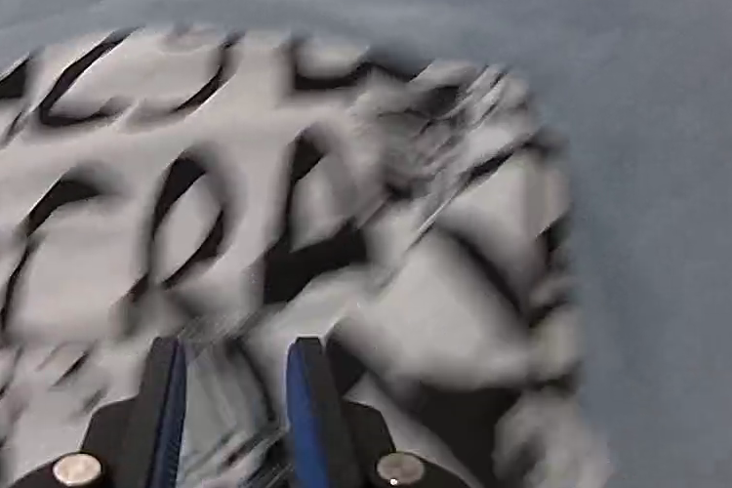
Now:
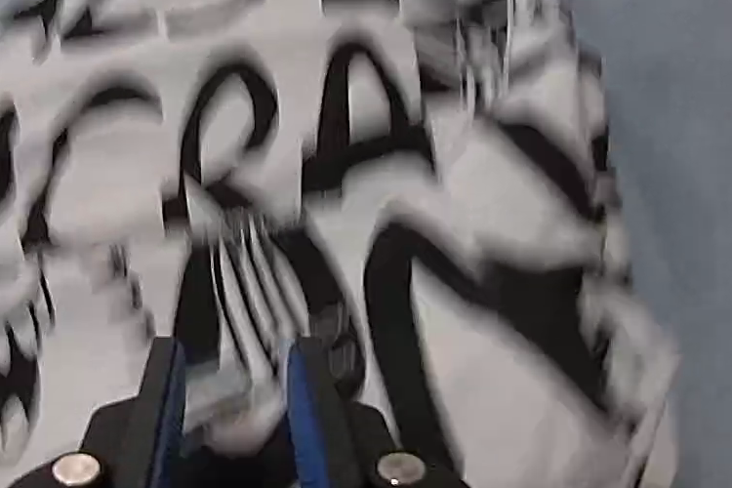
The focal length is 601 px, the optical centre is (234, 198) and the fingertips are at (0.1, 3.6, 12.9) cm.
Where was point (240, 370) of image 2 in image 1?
[195, 467]
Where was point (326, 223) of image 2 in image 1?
[279, 332]
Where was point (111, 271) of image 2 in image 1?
[79, 365]
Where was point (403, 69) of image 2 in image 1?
[362, 166]
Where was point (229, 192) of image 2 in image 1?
[192, 295]
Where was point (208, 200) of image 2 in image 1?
[171, 301]
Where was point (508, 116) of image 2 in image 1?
[455, 224]
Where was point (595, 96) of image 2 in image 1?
[555, 187]
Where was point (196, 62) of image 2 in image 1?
[161, 157]
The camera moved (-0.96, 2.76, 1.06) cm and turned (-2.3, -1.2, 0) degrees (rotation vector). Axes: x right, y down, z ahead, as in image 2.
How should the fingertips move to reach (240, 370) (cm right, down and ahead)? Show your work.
Match in image 1: (195, 467)
Lens distortion: too large to triangulate
Depth ≈ 16.3 cm
Right of the camera = (x − centre x) × depth / focal length = (240 − 234) × 16.3 / 601 = 0.2 cm
Down from the camera = (y − centre y) × depth / focal length = (370 − 198) × 16.3 / 601 = 4.7 cm
Offset = (right, down, depth) − fingertips = (0.2, 4.7, 16.3) − (0.1, 3.6, 12.9) = (0.1, 1.1, 3.4) cm
Would closing now pinch that exact spot? no
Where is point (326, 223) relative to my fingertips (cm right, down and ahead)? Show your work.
Match in image 1: (279, 332)
Lens distortion: small
Without the rotation = (279, 332) rotated by (2.3, 1.2, 0) degrees = (291, 307)
Shift in y = 307 − 223 = 84 px
Pixels from centre = 307 − 198 = 109 px
Depth = (focal length × move down − pixels from centre × move ahead) / shift = (601 × 2.76 − 109 × 1.06) / 84 = (1658.76 − 115.54) / 84 = 1543.22 / 84 = 18.4 cm
Right of the camera = (x − centre x) × depth / focal length = (326 − 234) × 18.4 / 601 = 2.8 cm
Down from the camera = (y − centre y) × depth / focal length = (223 − 198) × 18.4 / 601 = 0.8 cm
Offset = (right, down, depth) − fingertips = (2.8, 0.8, 18.4) − (0.1, 3.6, 12.9) = (2.7, -2.8, 5.5) cm
Would closing now pinch that exact spot? no
